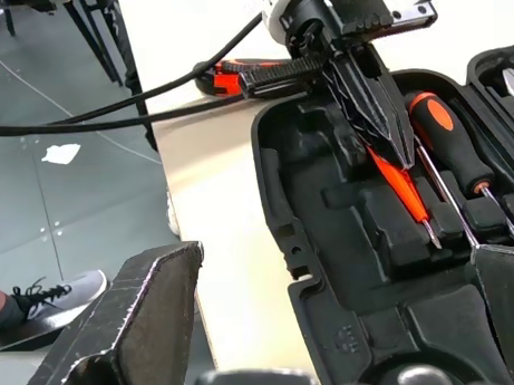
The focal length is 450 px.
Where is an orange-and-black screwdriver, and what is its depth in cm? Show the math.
Position in the image: (439, 127)
Opposite edges: (443, 161), (470, 140)
Apparent span = √((470 - 443)² + (161 - 140)²) = 34 px
Actual span ≈ 2.1 cm
Distance from the camera = focal length × actual span / apparent span = 450 × 2.1 / 34 = 27.8 cm
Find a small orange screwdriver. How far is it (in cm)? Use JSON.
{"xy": [399, 181], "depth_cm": 24.2}
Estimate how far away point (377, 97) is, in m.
0.242
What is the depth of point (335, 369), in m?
0.183
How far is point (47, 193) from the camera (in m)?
1.256
